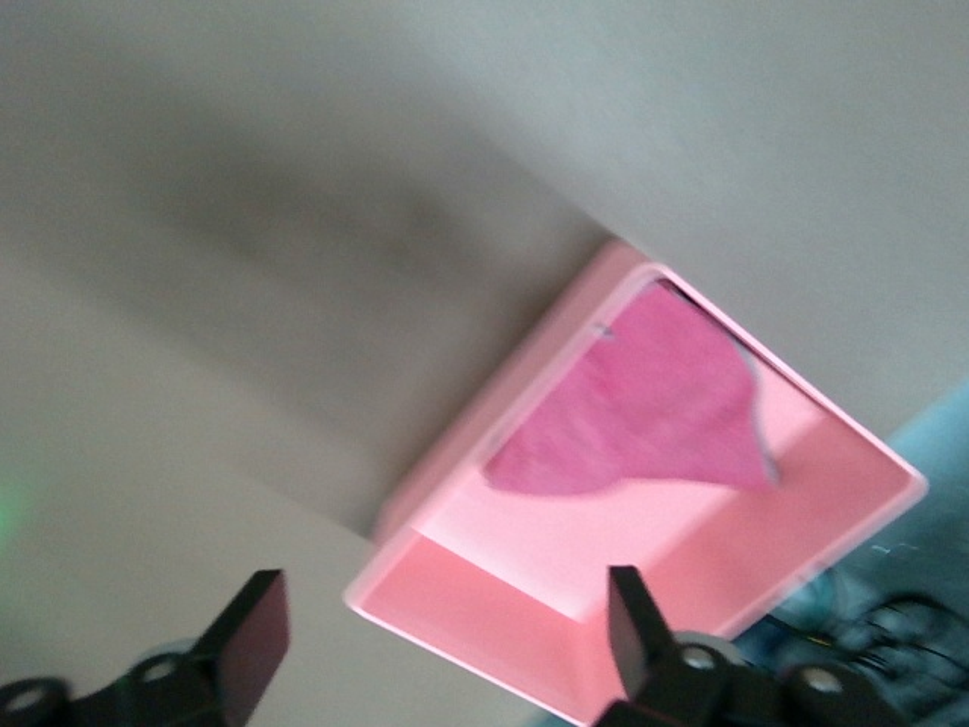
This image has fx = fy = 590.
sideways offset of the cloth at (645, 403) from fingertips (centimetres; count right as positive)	+13.2
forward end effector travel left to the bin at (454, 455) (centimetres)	23.2
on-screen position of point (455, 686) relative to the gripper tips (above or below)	below
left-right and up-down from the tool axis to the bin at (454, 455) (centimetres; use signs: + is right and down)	-1.0, +2.8
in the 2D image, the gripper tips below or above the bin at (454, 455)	below
